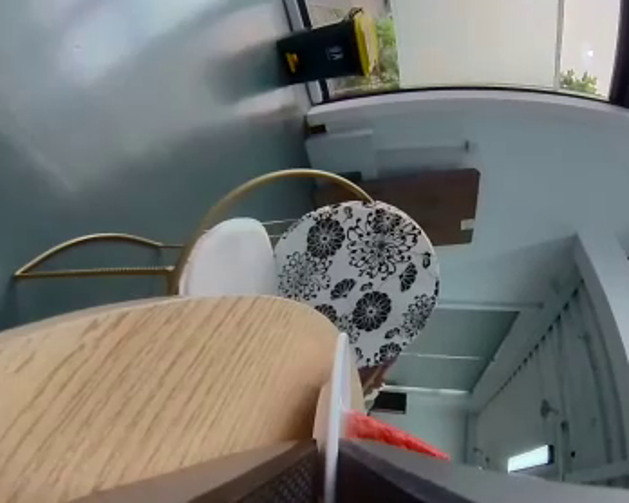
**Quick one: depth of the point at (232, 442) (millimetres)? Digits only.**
69

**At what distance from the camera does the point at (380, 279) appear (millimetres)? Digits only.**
591

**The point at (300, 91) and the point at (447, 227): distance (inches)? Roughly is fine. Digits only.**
59

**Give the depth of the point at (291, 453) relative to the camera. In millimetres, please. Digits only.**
83

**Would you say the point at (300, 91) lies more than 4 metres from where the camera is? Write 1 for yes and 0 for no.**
0

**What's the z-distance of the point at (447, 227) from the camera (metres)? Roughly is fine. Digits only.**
2.06

